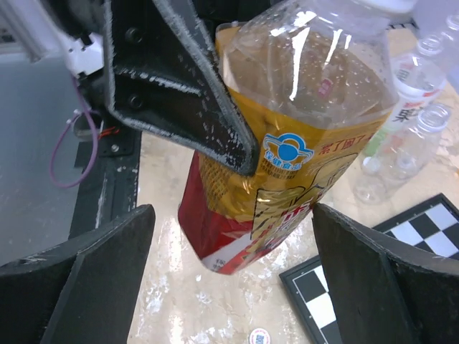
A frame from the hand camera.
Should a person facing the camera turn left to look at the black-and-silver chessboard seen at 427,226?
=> Yes.
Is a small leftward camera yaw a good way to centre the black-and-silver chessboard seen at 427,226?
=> No.
